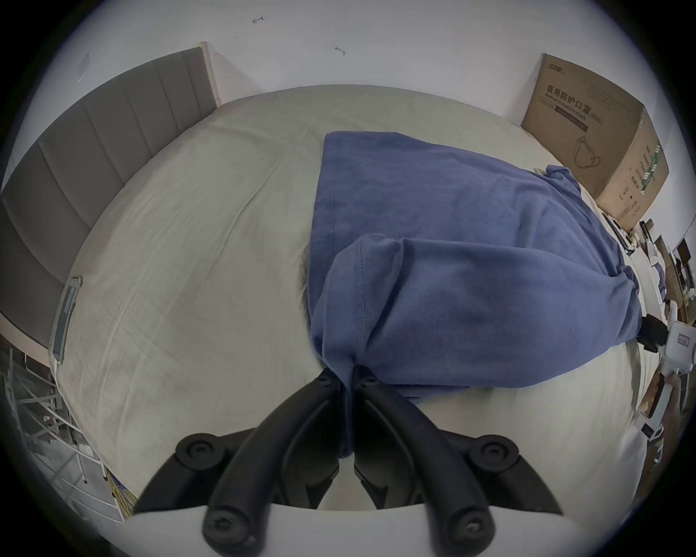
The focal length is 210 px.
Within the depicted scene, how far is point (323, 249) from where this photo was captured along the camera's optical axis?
160mm

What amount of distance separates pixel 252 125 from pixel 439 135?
0.39 metres

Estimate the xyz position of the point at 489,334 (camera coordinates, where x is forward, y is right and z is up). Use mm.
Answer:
(117, 97, -38)

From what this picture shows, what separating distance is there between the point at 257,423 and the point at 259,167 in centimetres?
27.7

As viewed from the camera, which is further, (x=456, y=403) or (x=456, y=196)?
(x=456, y=196)

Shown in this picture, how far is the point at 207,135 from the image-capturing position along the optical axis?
0.35 m

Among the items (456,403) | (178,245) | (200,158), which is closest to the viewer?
(456,403)

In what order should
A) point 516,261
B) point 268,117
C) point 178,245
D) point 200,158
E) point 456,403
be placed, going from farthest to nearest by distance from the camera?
point 268,117
point 200,158
point 178,245
point 516,261
point 456,403

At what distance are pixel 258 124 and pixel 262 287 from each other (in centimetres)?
40.8

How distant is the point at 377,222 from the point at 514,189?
0.22 metres

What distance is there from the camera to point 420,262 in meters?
0.14

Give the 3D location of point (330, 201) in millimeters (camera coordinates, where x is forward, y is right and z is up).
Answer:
(188, -17, 75)

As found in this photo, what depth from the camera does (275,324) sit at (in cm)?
13.2

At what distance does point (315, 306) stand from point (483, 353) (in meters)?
0.12

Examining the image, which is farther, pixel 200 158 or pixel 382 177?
pixel 200 158

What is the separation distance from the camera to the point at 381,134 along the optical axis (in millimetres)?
259

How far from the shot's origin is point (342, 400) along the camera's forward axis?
8.6 cm

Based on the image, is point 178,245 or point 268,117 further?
point 268,117

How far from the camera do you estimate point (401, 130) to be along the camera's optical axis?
0.973 feet

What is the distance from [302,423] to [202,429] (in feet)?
0.33

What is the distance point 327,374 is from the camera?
0.10 meters

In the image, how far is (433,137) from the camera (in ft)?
0.96

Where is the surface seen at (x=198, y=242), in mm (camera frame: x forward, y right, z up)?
(169, -150, 38)
